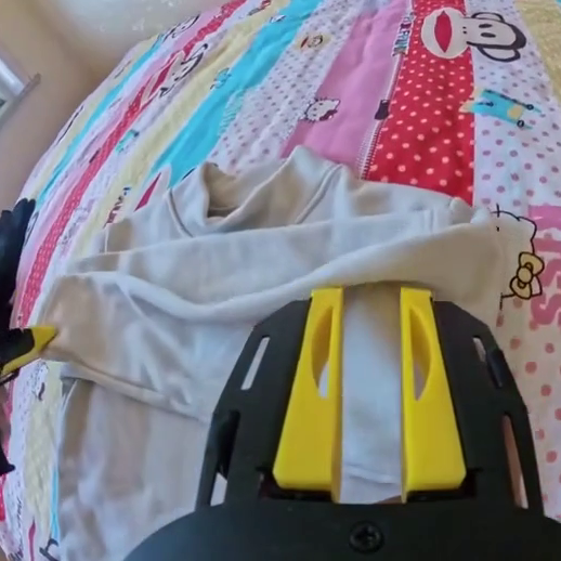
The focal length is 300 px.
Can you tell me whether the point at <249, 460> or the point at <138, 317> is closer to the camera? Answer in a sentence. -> Of the point at <138, 317> and the point at <249, 460>, the one nearer the lens is the point at <249, 460>.
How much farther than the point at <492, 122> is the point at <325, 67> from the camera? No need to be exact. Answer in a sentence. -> The camera's distance to the point at <325, 67> is greater than its distance to the point at <492, 122> by 6 in.
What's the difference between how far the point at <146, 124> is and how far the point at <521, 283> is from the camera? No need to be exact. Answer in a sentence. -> In this image, the point at <146, 124> is behind the point at <521, 283> by roughly 14 in.
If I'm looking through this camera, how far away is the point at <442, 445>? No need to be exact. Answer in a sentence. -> From the lens, the point at <442, 445> is about 2 in away.
